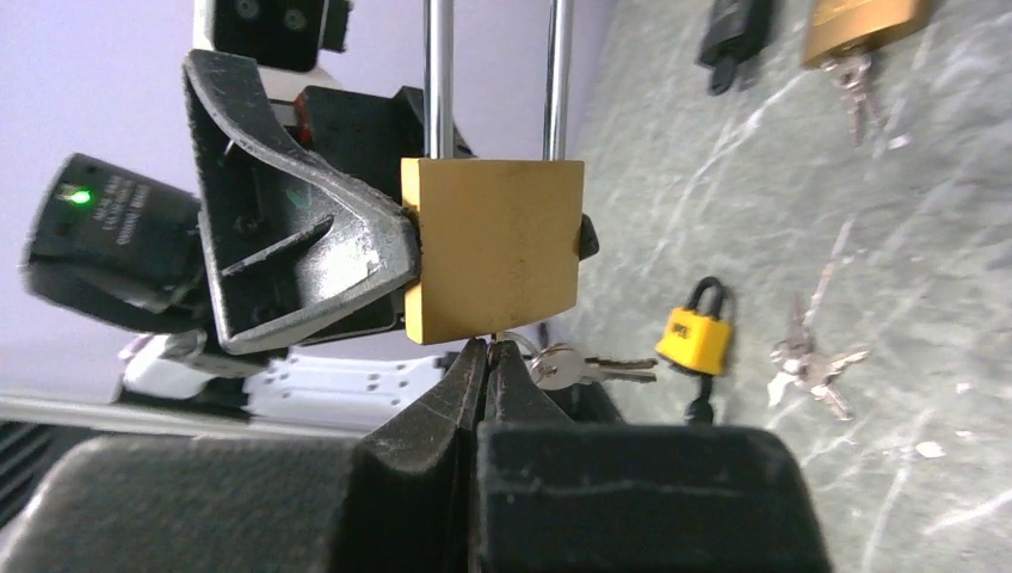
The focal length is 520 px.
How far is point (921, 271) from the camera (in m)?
0.23
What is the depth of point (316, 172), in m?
0.14
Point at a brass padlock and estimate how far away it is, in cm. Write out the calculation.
Location: (845, 32)
Endpoints: (807, 34), (911, 34)
Size in pixels = 911 - 807 = 104 px
Real size: about 5.4 cm
Distance from the camera = focal length * real size / size in pixels = 520 * 5.4 / 104 = 27.0 cm
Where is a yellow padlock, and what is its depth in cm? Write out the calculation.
Location: (697, 333)
Endpoints: (669, 317), (731, 330)
Size in pixels = sqrt((731 - 669)^2 + (330 - 317)^2) = 63 px
Real size: about 4.3 cm
Distance from the camera = focal length * real size / size in pixels = 520 * 4.3 / 63 = 35.5 cm
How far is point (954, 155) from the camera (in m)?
0.22
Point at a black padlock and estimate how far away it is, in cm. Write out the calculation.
Location: (735, 38)
Endpoints: (705, 37), (758, 52)
Size in pixels = sqrt((758 - 705)^2 + (52 - 37)^2) = 55 px
Real size: about 4.0 cm
Distance from the camera = focal length * real size / size in pixels = 520 * 4.0 / 55 = 37.8 cm
